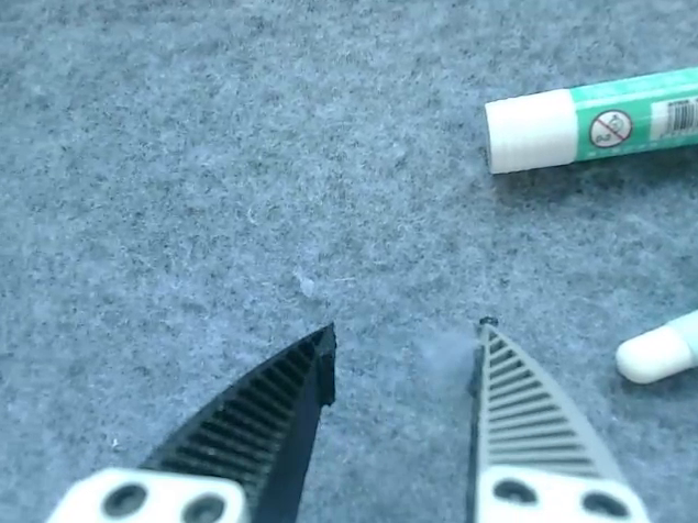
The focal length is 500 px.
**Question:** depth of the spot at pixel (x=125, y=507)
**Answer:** The depth is 0.073 metres.

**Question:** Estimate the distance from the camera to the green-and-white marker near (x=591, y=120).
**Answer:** It's roughly 0.127 metres from the lens.

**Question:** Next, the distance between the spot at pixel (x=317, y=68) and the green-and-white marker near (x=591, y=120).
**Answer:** About 0.084 metres, straight-line.

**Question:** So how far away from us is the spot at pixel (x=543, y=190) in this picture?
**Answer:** Looks like 0.141 metres.

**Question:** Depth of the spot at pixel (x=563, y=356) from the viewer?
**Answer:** 0.134 metres.

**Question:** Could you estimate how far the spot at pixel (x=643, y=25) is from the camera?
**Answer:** The camera is 0.140 metres from the spot at pixel (x=643, y=25).

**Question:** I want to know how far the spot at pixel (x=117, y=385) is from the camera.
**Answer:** Close to 0.165 metres.

